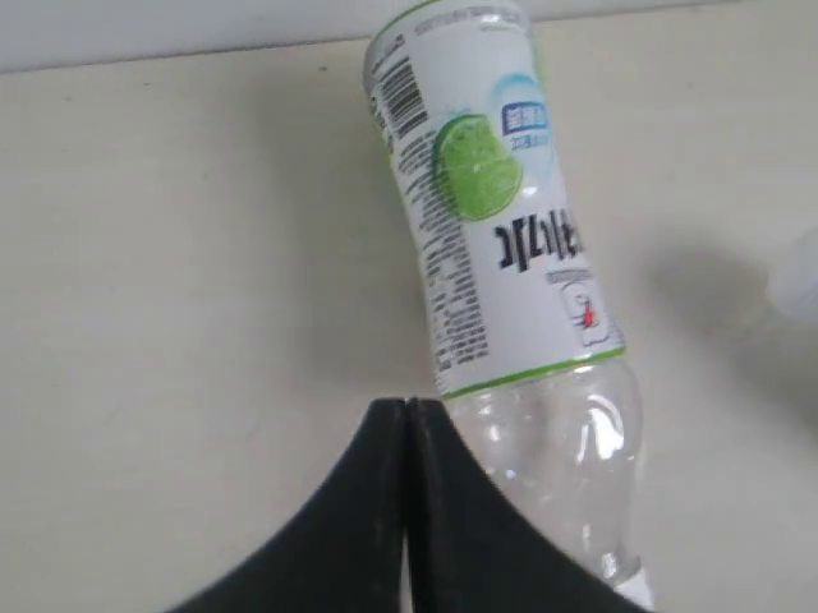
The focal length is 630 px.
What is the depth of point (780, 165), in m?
0.29
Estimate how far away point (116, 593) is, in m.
0.24
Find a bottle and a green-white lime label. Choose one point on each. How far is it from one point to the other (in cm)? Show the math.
Bottle: at (538, 383), depth ≈ 20.6 cm
Green-white lime label: at (453, 73), depth ≈ 22.3 cm
Gap in the image plane ≈ 11.0 cm
Depth gap = 22.3 - 20.6 = 1.7 cm
Distance = √(gap in the image plane² + depth gap²) = √(11.0² + 1.7²) = 11.1 cm
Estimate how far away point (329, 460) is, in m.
0.26
